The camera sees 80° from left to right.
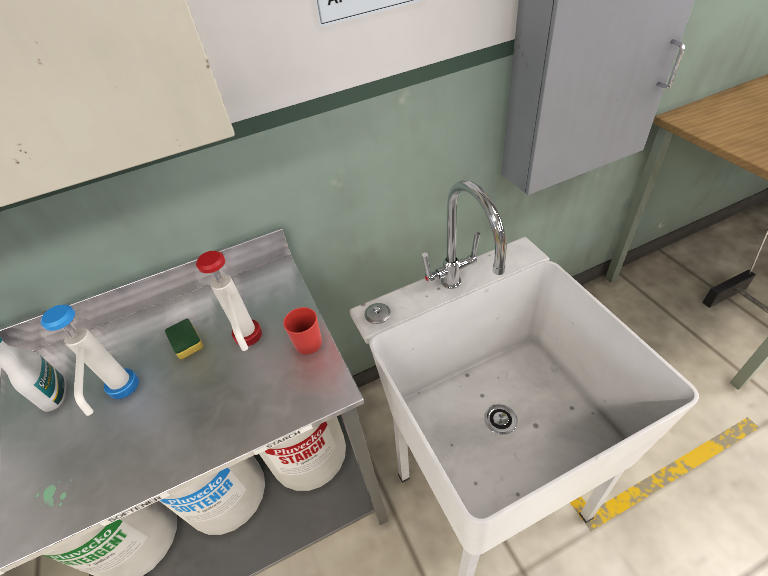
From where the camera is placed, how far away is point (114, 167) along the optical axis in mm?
765

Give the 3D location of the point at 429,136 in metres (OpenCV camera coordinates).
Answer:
(0.133, -0.442, 1.345)

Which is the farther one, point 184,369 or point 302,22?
point 184,369

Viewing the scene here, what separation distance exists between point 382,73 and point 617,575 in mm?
1668

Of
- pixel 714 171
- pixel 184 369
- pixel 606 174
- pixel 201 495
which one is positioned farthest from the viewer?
pixel 714 171

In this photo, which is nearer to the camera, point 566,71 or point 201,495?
point 566,71

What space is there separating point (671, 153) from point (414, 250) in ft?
3.969

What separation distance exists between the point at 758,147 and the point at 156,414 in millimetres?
1960

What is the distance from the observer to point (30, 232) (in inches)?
41.13

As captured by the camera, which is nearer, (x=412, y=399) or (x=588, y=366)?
(x=588, y=366)

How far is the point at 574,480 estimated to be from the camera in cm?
93.4

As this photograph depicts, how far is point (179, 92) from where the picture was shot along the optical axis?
0.735 m

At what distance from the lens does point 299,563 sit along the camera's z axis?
5.199ft

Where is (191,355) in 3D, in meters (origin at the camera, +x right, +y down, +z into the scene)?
(-0.483, 0.169, 1.156)

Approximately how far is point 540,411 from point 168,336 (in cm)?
101.6

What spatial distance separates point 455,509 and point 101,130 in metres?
0.932

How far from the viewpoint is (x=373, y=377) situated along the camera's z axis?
6.670 ft

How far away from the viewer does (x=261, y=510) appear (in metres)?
1.582

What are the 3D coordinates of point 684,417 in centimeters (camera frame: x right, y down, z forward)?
(117.4, 50.6, 180.0)

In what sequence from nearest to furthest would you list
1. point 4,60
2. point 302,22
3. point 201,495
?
point 4,60 → point 302,22 → point 201,495

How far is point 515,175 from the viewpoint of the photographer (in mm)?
1498

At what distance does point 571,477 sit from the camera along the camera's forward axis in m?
0.892

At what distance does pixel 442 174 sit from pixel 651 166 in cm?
96.0
